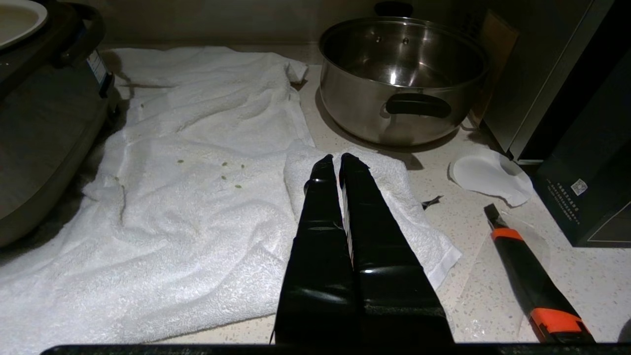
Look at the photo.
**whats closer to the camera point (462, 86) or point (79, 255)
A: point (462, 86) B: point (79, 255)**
B

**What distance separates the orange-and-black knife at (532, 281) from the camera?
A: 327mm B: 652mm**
A

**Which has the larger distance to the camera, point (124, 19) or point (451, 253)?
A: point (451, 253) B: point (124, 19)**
B

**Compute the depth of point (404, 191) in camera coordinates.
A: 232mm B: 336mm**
B

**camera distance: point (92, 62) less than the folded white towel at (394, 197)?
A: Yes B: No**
B

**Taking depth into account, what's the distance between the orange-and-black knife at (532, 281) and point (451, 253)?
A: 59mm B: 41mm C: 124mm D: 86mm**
D

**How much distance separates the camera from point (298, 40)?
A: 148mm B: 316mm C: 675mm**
C

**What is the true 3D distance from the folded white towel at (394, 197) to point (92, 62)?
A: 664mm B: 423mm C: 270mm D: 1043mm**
B

